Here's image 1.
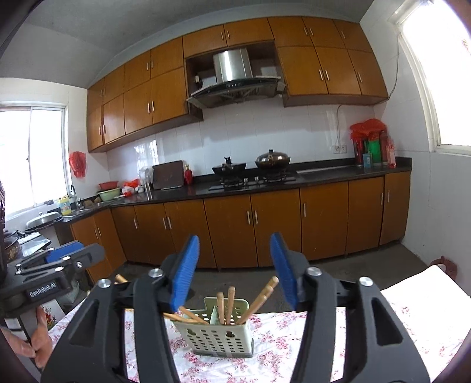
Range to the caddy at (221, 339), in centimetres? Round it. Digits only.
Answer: 24
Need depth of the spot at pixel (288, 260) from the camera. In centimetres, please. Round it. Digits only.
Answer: 9
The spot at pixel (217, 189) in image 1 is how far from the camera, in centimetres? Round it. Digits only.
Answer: 149
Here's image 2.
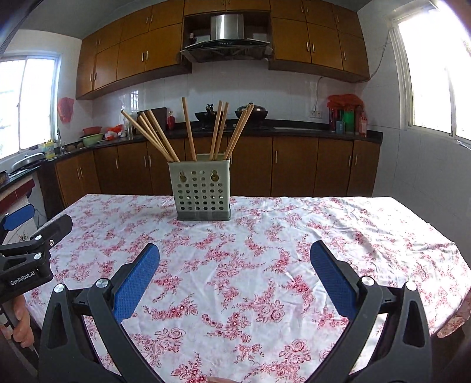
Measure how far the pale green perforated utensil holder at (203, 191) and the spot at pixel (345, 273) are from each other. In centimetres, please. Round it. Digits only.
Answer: 35
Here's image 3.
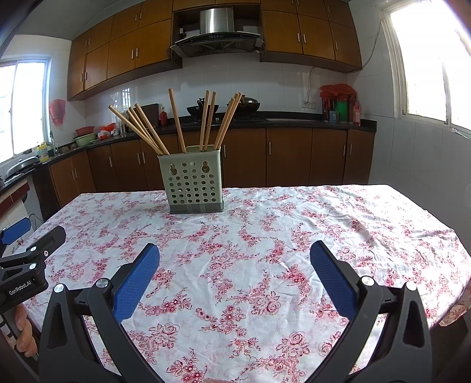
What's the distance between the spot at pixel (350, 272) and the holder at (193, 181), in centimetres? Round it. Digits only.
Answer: 35
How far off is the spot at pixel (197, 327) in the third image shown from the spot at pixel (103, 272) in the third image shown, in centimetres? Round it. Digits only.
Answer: 19
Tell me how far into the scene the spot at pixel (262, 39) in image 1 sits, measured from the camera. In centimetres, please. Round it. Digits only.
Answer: 126
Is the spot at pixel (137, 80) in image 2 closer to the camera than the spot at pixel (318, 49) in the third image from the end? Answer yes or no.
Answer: no
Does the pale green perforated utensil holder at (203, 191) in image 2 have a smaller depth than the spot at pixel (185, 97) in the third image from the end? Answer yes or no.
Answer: yes
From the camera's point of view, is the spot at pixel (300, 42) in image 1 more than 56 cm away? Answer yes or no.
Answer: yes
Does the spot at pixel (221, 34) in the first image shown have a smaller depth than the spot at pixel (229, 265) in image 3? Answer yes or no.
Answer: no
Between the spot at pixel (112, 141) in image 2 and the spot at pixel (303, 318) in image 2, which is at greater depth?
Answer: spot at pixel (112, 141) in image 2
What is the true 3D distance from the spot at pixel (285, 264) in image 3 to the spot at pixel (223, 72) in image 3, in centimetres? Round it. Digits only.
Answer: 204
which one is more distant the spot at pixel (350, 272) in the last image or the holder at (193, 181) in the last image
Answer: holder at (193, 181) in the last image
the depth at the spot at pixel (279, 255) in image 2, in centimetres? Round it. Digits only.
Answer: 30
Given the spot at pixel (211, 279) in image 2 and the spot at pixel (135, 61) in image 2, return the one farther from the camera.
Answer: spot at pixel (135, 61) in image 2
